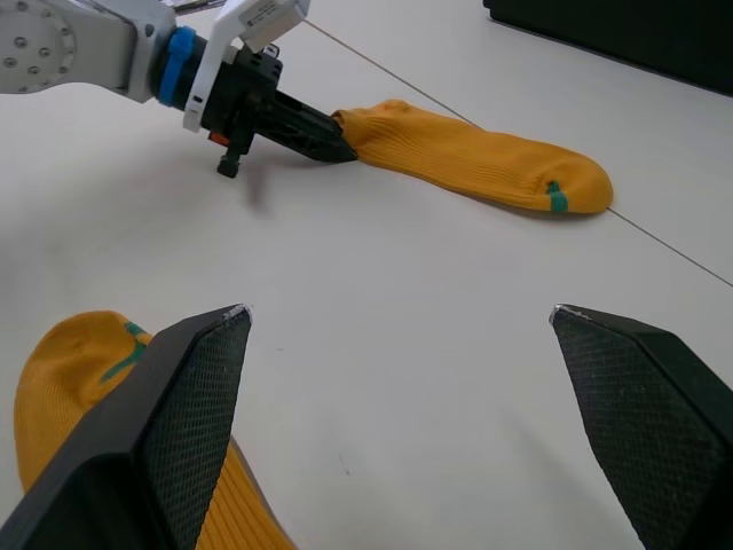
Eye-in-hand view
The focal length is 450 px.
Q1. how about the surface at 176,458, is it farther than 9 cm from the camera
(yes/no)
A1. No.

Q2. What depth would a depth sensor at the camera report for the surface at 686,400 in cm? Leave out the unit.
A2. 6.2

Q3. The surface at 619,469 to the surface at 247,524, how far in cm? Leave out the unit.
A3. 12.9

